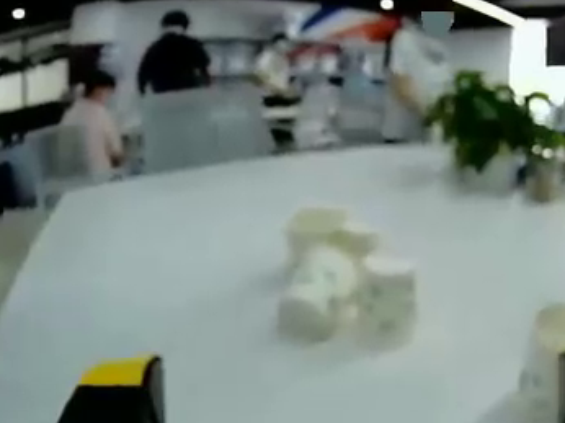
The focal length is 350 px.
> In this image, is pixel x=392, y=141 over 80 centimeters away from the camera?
Yes.
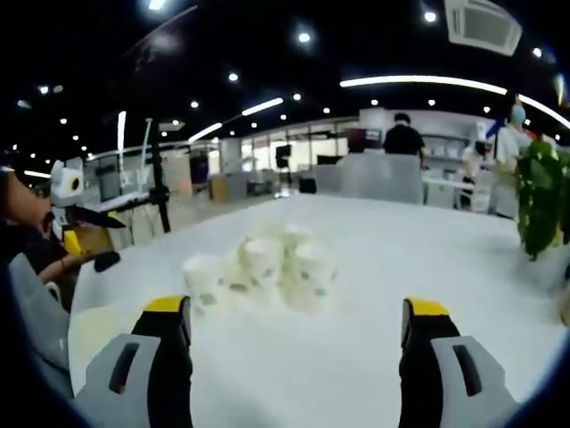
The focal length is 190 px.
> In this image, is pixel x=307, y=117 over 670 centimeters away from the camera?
No.
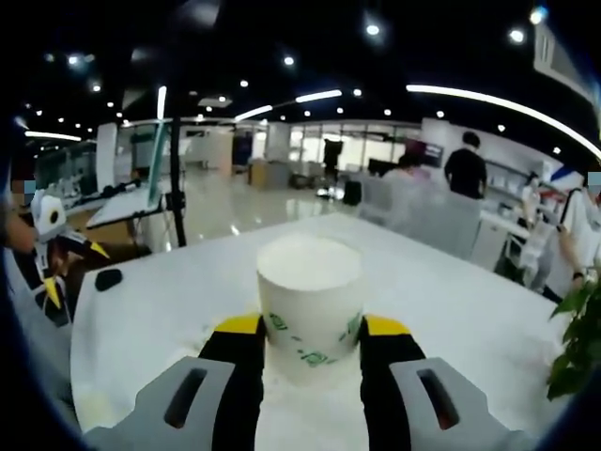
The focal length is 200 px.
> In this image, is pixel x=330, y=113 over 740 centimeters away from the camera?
No.
